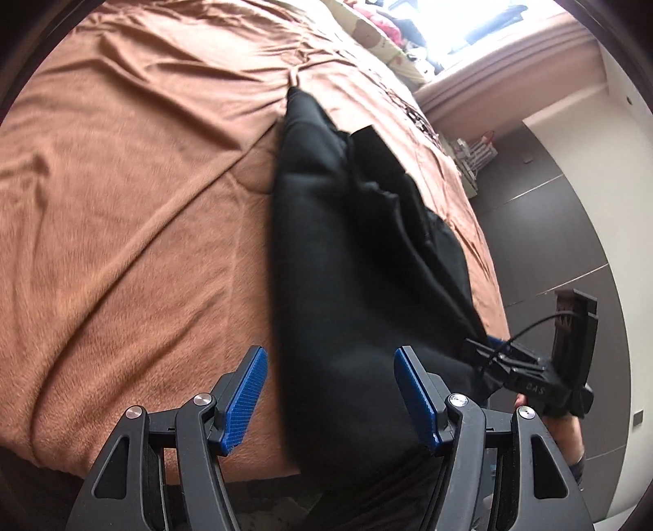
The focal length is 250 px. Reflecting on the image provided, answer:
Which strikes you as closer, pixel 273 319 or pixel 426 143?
pixel 273 319

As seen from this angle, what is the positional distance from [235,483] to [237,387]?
8.0 cm

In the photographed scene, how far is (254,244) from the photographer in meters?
0.161

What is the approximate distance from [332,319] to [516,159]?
2.097 meters

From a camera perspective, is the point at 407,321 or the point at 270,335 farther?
the point at 407,321

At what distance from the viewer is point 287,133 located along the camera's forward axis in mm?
198

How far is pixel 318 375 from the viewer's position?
0.445ft

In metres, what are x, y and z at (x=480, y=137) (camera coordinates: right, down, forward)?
(1.177, -1.125, 1.438)

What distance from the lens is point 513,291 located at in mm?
1315

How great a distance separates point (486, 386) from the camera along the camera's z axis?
0.631 ft

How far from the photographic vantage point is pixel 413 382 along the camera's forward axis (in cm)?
8.8

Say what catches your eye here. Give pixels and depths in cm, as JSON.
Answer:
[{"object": "sweatshirt", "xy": [351, 266], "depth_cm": 18.1}]

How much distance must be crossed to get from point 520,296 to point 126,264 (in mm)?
1773

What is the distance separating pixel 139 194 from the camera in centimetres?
11.0

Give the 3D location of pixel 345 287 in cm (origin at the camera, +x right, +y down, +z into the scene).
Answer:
(1.2, 0.2, 17.1)

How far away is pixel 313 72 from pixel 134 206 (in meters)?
0.457

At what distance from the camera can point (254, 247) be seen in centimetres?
16.1

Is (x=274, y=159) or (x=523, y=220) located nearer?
(x=274, y=159)
